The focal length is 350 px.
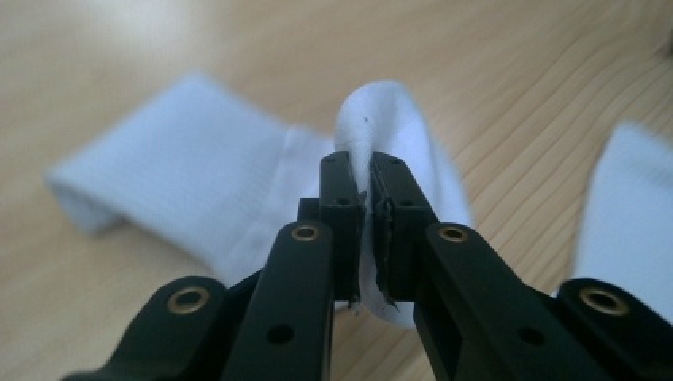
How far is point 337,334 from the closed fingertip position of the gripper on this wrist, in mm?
63

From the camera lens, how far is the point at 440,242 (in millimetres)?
74

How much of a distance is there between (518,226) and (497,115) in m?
0.067

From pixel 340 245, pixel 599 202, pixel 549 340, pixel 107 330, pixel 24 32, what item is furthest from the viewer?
pixel 24 32

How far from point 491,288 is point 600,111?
8.00 inches

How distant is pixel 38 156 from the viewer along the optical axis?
0.529ft

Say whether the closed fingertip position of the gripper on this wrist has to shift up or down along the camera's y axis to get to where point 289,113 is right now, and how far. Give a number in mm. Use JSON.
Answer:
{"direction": "up", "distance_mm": 43}

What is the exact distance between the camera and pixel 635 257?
15.9 cm

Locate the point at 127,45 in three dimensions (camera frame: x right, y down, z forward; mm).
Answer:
(-119, -83, 195)

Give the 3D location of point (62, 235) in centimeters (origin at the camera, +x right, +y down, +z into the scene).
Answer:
(-11.8, 1.9, 14.7)

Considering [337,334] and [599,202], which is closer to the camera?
[337,334]

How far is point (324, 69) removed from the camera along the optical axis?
199 mm

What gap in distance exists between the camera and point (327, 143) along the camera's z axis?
172 millimetres

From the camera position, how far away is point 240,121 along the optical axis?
0.164m

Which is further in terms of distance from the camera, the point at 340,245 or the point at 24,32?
the point at 24,32

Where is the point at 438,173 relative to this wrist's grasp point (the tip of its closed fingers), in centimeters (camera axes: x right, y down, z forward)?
(4.1, -1.0, 6.0)

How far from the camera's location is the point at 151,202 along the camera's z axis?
138mm

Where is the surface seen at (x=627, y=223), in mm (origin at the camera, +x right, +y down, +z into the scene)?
(141, 16, 166)

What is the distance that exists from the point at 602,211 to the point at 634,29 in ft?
0.536

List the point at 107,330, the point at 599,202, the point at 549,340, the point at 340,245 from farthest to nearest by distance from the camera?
the point at 599,202, the point at 107,330, the point at 340,245, the point at 549,340

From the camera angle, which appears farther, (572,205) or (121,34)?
(121,34)

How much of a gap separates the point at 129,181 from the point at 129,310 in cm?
5.1

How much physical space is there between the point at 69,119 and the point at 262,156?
0.335 feet

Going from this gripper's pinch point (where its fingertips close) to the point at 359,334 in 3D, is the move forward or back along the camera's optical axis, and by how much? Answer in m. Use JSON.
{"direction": "forward", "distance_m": 0.028}

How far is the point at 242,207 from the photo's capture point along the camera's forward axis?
150 millimetres

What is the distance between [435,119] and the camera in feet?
0.622

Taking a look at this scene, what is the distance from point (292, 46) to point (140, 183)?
0.118m
